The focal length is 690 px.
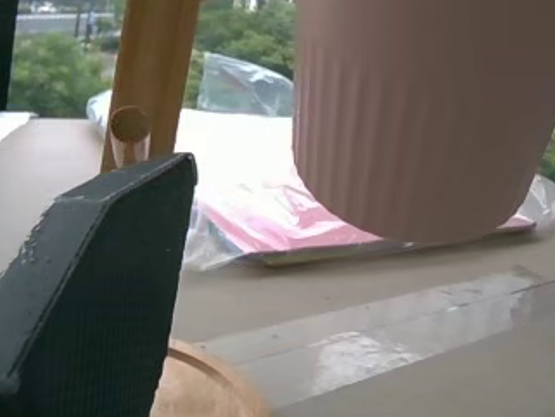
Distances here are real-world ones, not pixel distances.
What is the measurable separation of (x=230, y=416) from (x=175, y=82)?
0.465 ft

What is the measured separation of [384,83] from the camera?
0.533 ft

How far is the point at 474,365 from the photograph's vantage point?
1.271 ft

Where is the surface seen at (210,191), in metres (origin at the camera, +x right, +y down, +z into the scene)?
(-0.048, -0.013, 0.512)

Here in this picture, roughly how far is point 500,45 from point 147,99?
13.0cm

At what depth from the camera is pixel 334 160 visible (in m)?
0.196

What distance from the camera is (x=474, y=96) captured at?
16.3 centimetres

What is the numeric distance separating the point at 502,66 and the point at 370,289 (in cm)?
31.2

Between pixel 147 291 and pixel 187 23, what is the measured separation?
161 millimetres

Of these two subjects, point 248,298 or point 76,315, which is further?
point 248,298

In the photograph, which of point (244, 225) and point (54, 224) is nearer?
point (54, 224)

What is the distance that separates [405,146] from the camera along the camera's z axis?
0.177 meters

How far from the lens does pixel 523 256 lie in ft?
1.846

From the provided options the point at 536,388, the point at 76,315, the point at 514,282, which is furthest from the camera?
the point at 514,282

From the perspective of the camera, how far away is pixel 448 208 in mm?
194

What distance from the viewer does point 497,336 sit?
1.397 feet

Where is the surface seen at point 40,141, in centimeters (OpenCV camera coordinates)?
(-18.6, -5.5, 56.9)

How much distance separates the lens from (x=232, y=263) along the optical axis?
0.452 meters

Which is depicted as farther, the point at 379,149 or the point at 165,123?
the point at 165,123

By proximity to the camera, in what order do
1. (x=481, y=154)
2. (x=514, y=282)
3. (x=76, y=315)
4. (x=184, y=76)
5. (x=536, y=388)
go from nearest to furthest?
(x=76, y=315) → (x=481, y=154) → (x=184, y=76) → (x=536, y=388) → (x=514, y=282)

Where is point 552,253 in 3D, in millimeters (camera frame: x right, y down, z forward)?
(240, 41, 579)

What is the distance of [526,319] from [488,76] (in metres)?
0.338

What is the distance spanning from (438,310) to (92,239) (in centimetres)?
39.8
